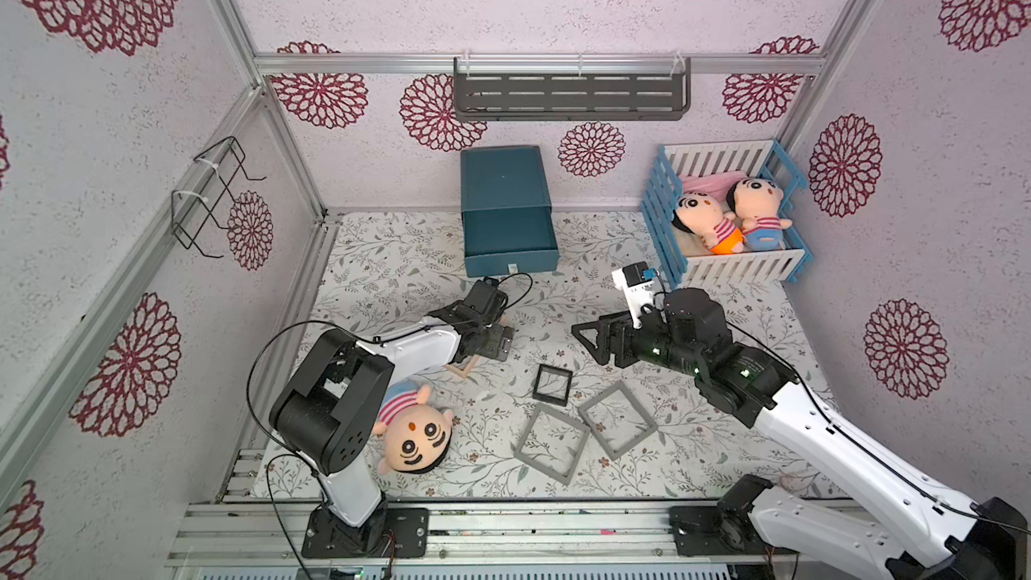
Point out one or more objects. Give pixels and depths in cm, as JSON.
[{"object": "blue white toy crib", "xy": [714, 211], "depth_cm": 103.8}, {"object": "black brooch box", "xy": [552, 384], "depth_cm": 93.0}, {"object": "plush doll orange pants", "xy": [699, 214], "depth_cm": 104.9}, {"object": "plush doll blue pants", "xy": [757, 200], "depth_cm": 104.5}]
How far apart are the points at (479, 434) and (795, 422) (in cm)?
55.2
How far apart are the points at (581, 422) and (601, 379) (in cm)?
10.0
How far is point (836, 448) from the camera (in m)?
0.46
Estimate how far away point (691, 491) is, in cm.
80.3
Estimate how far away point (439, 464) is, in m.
0.81
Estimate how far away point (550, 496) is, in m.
0.80
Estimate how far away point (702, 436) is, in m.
0.86
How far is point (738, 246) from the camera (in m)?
1.03
